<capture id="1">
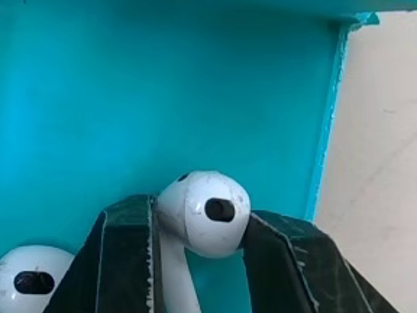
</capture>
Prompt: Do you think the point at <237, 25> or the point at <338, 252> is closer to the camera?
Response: The point at <338, 252>.

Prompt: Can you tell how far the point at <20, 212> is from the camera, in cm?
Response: 10.2 centimetres.

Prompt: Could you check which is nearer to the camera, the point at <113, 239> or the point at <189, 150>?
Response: The point at <113, 239>.

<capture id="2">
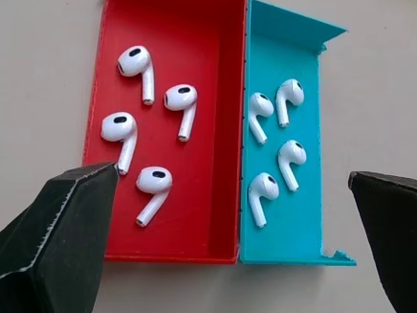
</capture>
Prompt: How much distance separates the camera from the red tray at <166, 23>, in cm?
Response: 22.4 centimetres.

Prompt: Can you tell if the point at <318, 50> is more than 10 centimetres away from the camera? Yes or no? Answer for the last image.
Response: Yes.

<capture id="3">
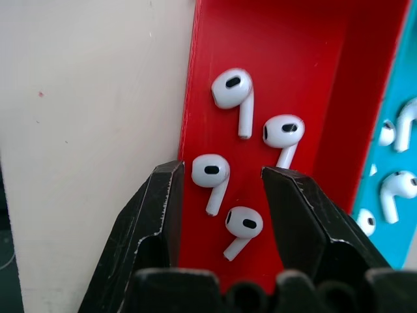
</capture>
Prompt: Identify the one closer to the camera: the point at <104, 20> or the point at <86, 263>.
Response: The point at <104, 20>.

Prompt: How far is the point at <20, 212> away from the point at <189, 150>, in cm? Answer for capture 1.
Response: 3.3 centimetres.

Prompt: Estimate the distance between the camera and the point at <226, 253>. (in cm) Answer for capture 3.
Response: 13.2 centimetres.

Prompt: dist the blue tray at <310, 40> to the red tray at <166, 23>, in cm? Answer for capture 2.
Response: 9.9 centimetres.

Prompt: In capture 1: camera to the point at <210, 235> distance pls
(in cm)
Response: 9.4 centimetres.

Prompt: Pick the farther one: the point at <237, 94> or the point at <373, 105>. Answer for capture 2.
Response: The point at <373, 105>.

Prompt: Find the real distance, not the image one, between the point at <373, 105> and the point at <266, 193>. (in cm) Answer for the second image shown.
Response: 12.3 centimetres.

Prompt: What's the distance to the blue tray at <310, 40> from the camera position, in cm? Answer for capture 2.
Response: 25.6 centimetres.

